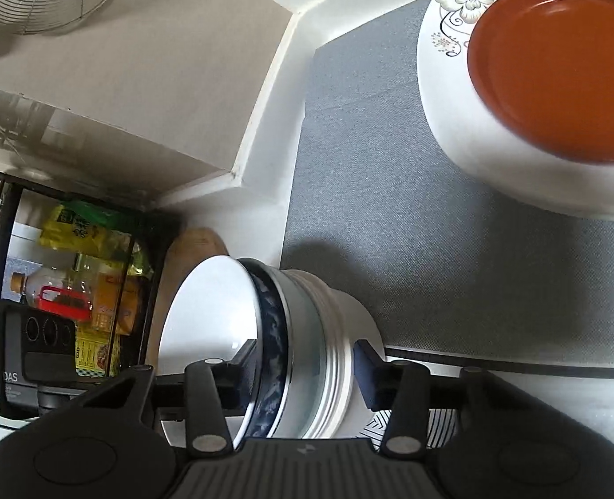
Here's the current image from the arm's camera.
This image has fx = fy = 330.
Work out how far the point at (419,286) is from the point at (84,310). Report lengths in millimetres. About 520 millimetres apart.
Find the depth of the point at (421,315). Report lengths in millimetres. It's roughly 171 millimetres from the lens.
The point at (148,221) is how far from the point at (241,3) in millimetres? The distance is about 377 millimetres.
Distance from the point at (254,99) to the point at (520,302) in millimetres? About 292 millimetres apart.
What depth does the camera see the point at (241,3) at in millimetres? Maybe 281 millimetres.
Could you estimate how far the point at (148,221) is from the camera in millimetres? Approximately 518 millimetres.
